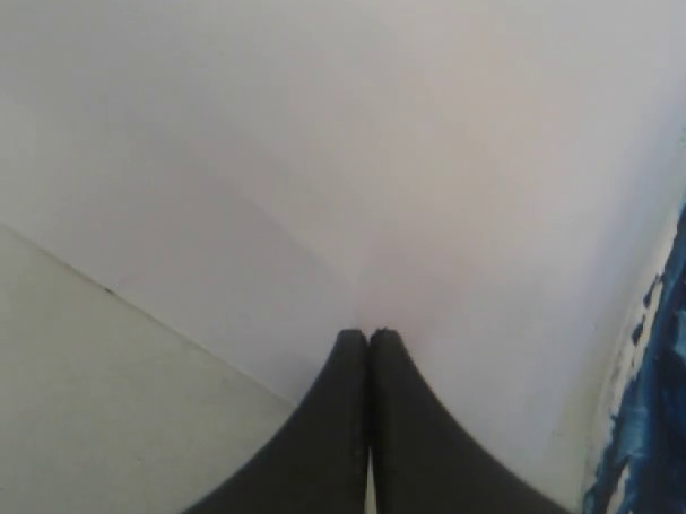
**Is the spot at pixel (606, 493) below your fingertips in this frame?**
Yes.

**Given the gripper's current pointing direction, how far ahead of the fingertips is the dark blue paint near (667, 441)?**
Still 2.6 cm.

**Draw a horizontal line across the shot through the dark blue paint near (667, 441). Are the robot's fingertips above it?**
Yes.

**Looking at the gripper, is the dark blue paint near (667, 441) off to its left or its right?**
From what I can see, right.

